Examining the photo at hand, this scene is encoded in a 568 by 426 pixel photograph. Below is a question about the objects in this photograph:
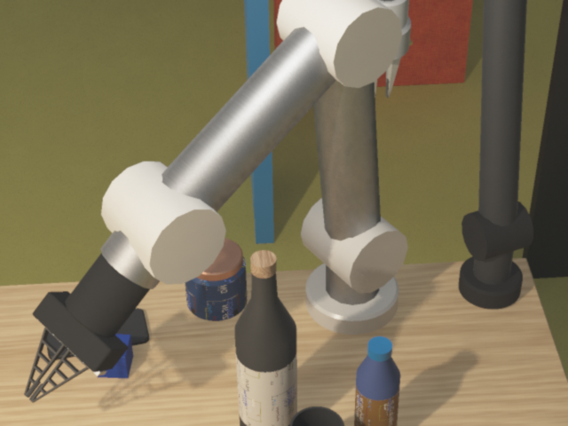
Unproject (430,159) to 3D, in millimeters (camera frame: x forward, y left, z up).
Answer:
(3222, -407, 149)

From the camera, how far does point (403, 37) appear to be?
1.796 m

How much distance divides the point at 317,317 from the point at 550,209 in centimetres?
118.3

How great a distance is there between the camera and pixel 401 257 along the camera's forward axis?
1.632m

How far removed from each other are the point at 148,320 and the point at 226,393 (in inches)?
7.29

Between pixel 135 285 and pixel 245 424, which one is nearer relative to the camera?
pixel 135 285

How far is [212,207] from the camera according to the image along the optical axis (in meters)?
1.355

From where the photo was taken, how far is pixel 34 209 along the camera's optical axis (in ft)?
10.086

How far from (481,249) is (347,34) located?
1.484 ft

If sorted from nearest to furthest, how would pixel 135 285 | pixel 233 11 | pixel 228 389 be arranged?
pixel 135 285 → pixel 228 389 → pixel 233 11

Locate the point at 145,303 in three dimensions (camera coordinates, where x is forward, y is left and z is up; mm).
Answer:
(1722, 204, -135)

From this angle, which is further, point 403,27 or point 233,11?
point 233,11

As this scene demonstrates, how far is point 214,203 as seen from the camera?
135.4cm

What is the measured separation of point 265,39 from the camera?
2572 mm

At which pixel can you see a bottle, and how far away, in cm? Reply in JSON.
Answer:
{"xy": [265, 351], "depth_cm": 138.8}

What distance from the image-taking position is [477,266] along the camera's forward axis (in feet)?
5.557

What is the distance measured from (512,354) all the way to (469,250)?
0.159 meters

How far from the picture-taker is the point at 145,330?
1668mm
